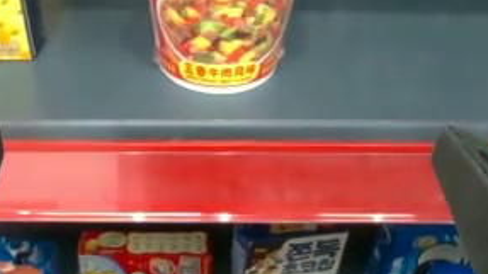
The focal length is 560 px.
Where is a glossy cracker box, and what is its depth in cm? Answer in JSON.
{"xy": [141, 268], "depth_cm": 63.3}
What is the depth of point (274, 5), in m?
0.26
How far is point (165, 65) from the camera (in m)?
0.30
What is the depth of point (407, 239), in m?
0.62
